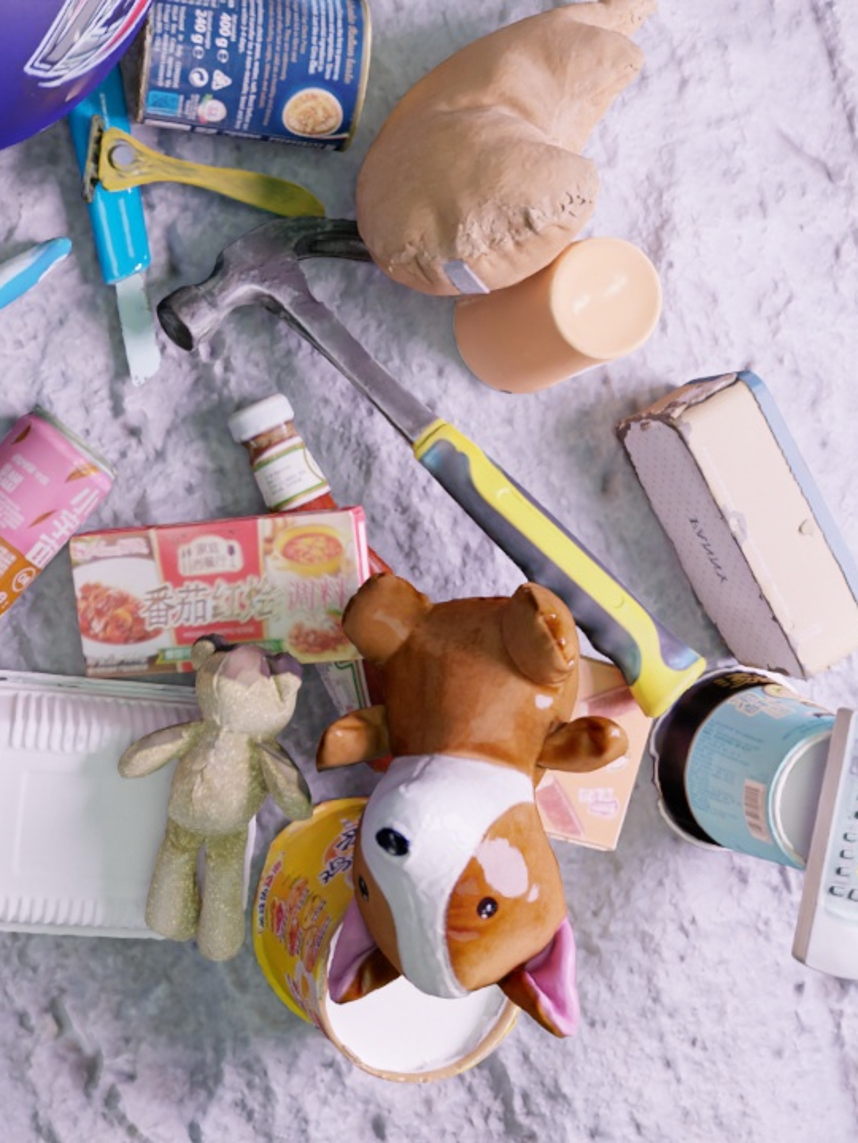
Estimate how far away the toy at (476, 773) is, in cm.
66.1
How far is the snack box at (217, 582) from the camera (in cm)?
74.1
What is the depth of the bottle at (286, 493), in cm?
77.1
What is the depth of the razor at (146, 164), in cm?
74.9
